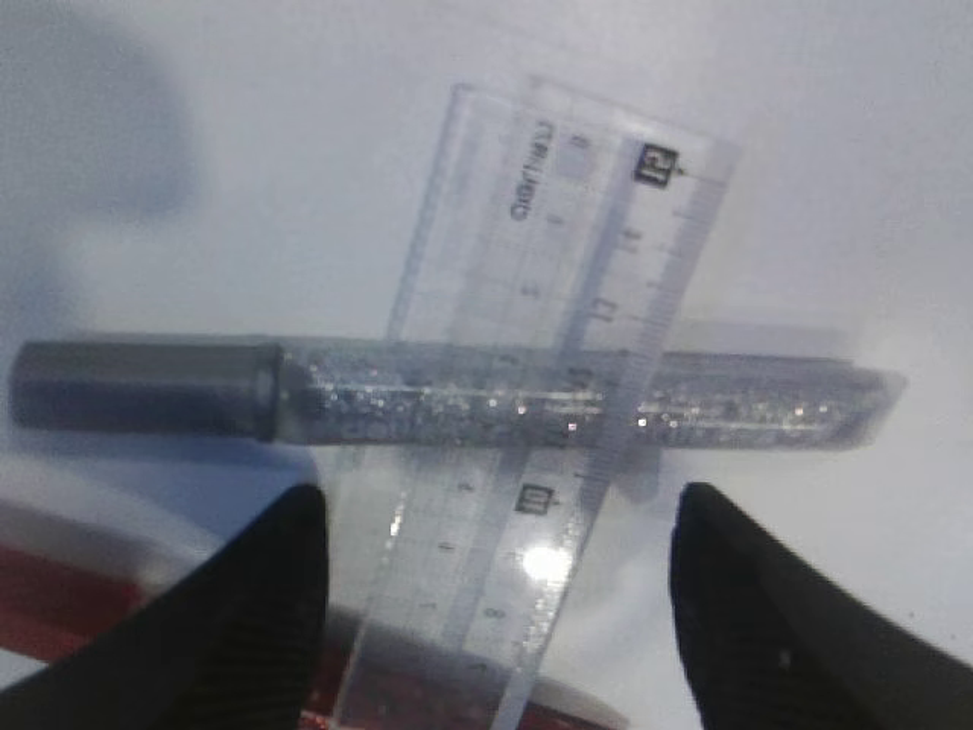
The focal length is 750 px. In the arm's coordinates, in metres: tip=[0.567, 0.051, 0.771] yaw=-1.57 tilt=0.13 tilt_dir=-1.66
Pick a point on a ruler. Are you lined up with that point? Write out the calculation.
Ruler: pixel (555, 382)
Going straight down, the gripper lands at: (501, 537)
Error right in the picture ≈ 0.008 m
Error up in the picture ≈ 0.027 m
Picture right, in the arm's axes = (cos(yaw), sin(yaw)) = (cos(-1.57), sin(-1.57)) = (0.001, -1.000)
Picture up, in the arm's axes = (-sin(yaw), cos(yaw)) = (1.000, 0.001)
Move = error right × picture right + error up × picture up = 0.008 × (0.001, -1.000) + 0.027 × (1.000, 0.001) = (0.027, -0.008) m
Goal = tip + move = (0.567, 0.051) + (0.027, -0.008) = (0.594, 0.043) m
Distance to move = √(0.027² + (-0.008)²) = 0.028 m
Lined up (within 0.02 m)? 0.028 ≥ 0.02, so no
